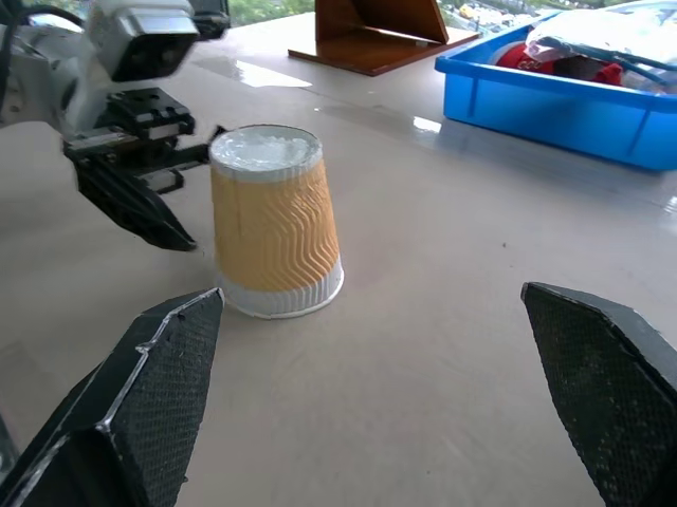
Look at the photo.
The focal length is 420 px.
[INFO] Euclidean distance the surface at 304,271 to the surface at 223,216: 2.0 inches
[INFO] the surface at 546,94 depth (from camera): 15.2 inches
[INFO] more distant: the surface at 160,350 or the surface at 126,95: the surface at 126,95
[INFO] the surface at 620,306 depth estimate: 3.0 inches
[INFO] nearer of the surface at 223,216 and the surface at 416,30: the surface at 223,216
